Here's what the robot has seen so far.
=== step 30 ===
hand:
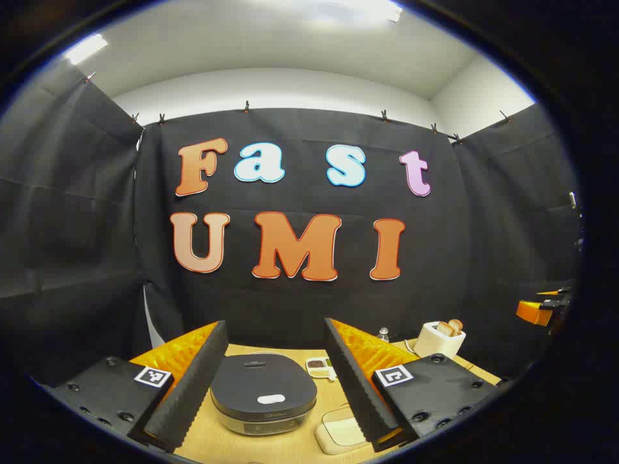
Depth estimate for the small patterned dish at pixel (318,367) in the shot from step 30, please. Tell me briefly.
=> Roughly 0.617m.
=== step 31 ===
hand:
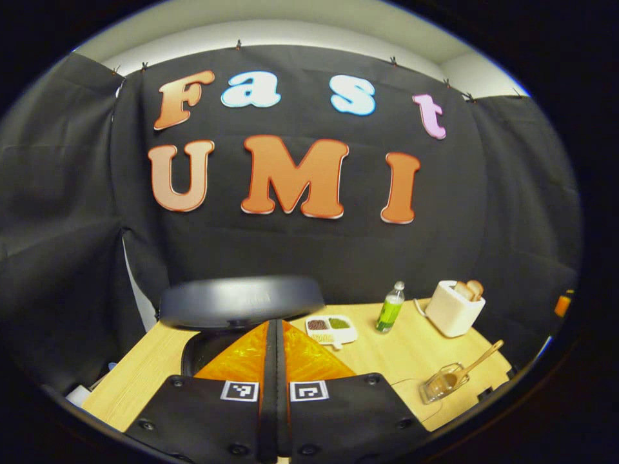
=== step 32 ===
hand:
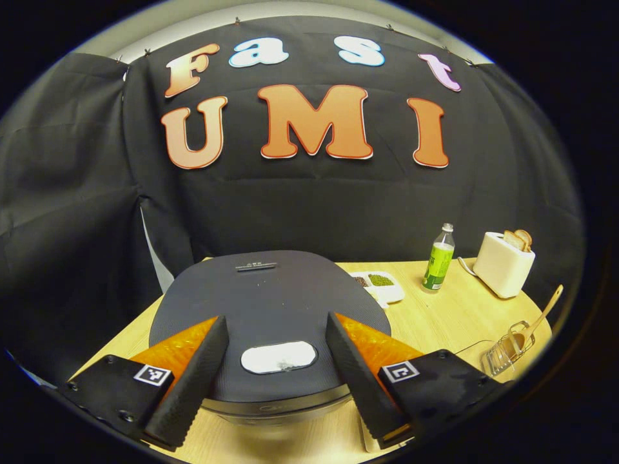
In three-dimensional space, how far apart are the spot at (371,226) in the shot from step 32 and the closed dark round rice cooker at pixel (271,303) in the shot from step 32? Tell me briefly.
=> Around 0.560m.
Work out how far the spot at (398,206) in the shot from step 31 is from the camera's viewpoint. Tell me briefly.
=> The camera is 0.738m from the spot at (398,206) in the shot from step 31.
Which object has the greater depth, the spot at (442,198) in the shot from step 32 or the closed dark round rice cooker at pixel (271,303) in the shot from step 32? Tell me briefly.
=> The spot at (442,198) in the shot from step 32 lies farther out.
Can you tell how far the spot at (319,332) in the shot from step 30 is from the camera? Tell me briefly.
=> Roughly 0.839m.
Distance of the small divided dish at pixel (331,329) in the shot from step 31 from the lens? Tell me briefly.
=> Close to 0.611m.
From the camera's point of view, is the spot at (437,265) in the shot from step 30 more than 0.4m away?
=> yes
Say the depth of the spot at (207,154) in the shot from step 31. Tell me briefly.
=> Close to 0.651m.
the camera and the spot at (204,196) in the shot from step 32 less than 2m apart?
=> yes
